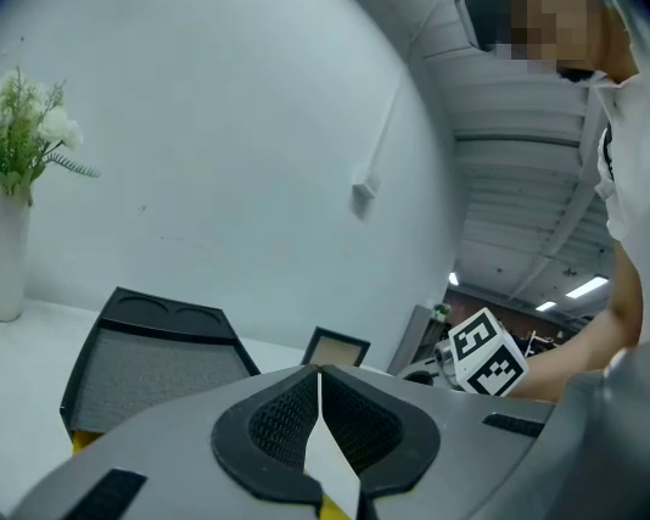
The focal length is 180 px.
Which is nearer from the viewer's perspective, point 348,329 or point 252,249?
point 252,249

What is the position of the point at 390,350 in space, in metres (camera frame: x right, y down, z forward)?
(0.459, 0.618, 1.158)

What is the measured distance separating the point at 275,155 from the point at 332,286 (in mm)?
442

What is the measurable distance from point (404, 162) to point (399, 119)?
8.06 inches

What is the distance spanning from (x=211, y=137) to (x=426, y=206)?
1.16 m

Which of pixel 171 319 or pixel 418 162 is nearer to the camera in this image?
pixel 171 319

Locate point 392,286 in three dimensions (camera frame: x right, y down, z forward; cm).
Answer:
(36.1, 13.9, 94.9)

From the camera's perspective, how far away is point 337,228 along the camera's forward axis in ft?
1.97

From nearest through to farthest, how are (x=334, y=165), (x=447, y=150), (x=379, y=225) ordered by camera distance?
(x=334, y=165)
(x=379, y=225)
(x=447, y=150)

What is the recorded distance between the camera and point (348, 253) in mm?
659

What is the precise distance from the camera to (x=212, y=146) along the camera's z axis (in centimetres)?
31.8

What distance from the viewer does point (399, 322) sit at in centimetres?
114.9

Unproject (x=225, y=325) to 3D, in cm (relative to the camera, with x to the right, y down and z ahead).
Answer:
(-17.4, 11.4, 28.4)

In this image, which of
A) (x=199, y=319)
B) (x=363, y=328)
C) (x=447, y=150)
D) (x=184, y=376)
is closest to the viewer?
(x=184, y=376)

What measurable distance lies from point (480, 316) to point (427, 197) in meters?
1.10

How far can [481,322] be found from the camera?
171 mm

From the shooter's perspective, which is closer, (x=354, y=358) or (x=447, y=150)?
(x=354, y=358)

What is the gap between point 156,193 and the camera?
0.27m

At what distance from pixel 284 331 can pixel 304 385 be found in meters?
0.48

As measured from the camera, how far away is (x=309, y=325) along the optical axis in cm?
59.9

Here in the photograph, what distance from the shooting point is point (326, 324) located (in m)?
0.66

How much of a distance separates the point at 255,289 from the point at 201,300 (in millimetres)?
133

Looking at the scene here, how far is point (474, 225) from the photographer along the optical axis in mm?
2491
